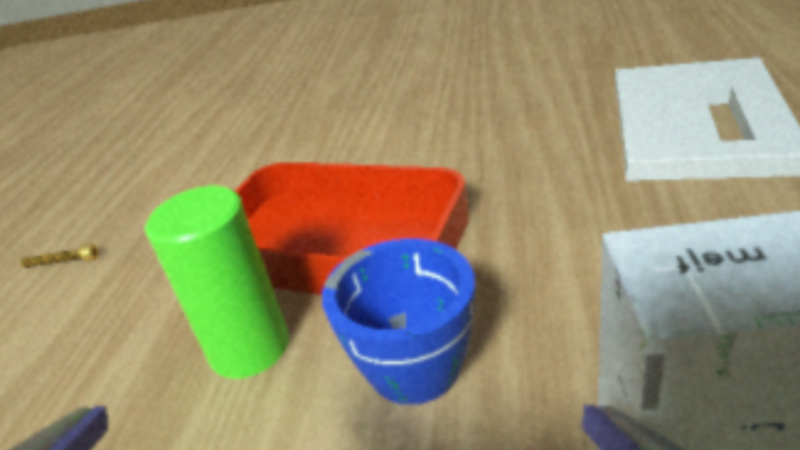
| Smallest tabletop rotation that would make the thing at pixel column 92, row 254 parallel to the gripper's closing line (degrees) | 2 |
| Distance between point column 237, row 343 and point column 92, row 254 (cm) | 14.3 |
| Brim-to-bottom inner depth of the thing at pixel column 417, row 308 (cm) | 3.6 |
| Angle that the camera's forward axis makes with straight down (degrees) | 56 |
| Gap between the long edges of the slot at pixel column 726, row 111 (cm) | 1.4 |
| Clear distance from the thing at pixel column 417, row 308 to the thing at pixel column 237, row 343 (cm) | 2.8 |
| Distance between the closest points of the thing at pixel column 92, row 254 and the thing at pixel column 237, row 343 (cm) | 11.1 |
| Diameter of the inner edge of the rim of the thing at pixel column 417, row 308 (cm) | 4.1 |
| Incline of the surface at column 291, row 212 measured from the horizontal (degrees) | 0 |
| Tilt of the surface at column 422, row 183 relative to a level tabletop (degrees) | 89 |
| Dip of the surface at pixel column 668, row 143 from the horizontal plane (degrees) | 0 |
